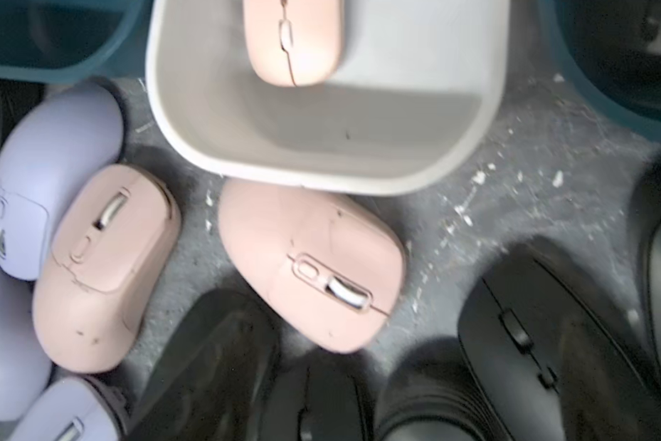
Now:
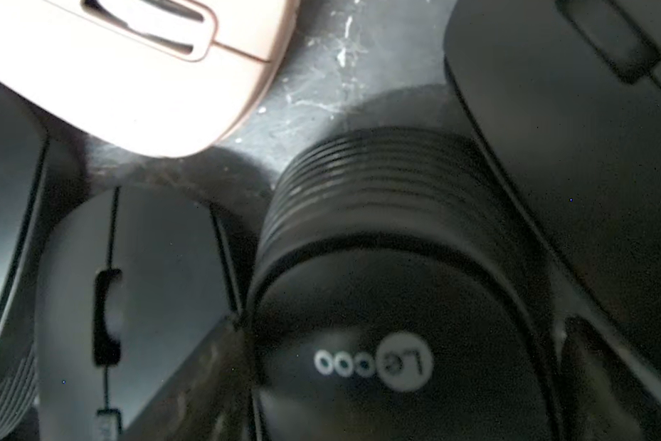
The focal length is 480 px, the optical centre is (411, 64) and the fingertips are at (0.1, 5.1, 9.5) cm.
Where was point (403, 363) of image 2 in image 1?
out of view
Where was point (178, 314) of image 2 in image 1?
[338, 435]
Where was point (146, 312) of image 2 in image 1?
[323, 433]
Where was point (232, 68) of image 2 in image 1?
[374, 316]
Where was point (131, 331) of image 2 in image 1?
out of view
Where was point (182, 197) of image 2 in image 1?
[340, 372]
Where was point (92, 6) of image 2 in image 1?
[328, 289]
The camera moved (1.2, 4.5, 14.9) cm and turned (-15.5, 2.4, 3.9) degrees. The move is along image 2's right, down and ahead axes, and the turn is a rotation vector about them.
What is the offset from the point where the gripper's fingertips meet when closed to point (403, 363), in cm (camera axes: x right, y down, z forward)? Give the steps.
Match in image 1: out of view, so can't triangulate
Estimated depth ~ 7.8 cm
Right of the camera ~ -0.1 cm
Down from the camera ~ 4.5 cm
Offset = (right, down, depth) - fingertips = (-0.1, 4.5, 7.8) - (0.1, 5.1, 9.5) = (-0.2, -0.6, -1.7) cm
Would the fingertips close on that exact spot? maybe
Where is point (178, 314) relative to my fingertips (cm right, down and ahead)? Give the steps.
Match in image 1: (338, 435)
Lens distortion: small
Without the rotation = (338, 435) rotated by (15.5, -2.4, -3.9) degrees = (347, 265)
Shift in x = 347 - 178 = 169 px
Pixels from centre = 347 - 411 = -64 px
Depth = (focal length * move right - pixels from centre * move ahead) / shift = (480 * 1.2 - (-64) * 14.9) / 169 = (576 - (-953.6)) / 169 = 1529.6 / 169 = 9.1 cm
Right of the camera ~ -4.4 cm
Down from the camera ~ 4.4 cm
Offset = (right, down, depth) - fingertips = (-4.4, 4.4, 9.1) - (0.1, 5.1, 9.5) = (-4.5, -0.7, -0.4) cm
Would the fingertips close on that exact spot? maybe
